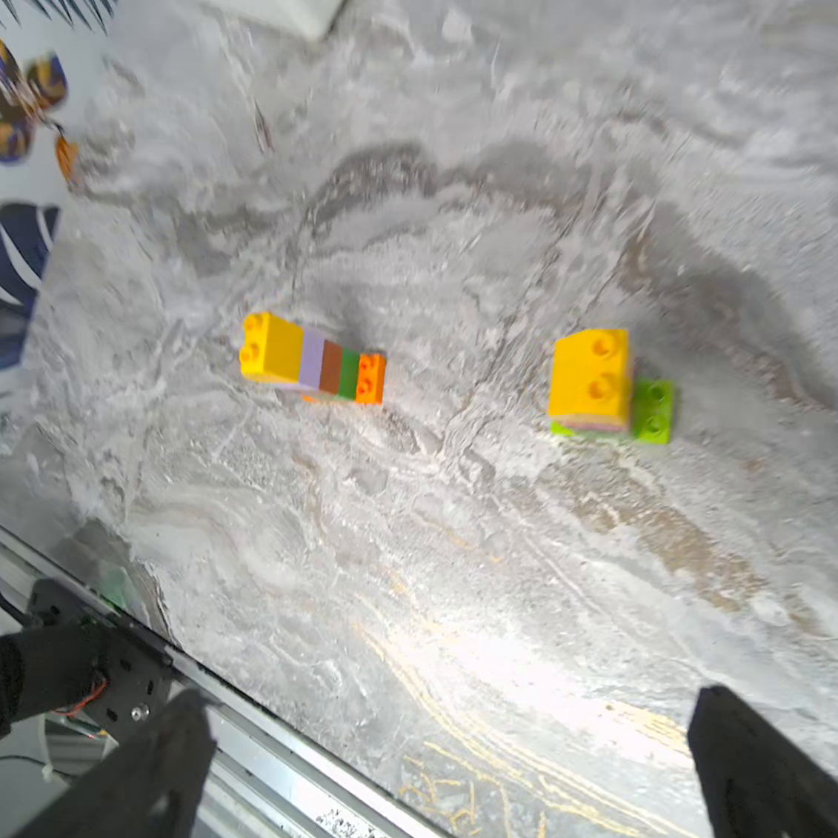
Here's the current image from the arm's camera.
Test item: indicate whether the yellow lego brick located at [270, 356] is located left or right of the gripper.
left
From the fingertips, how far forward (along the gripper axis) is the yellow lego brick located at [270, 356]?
roughly 21.5 cm
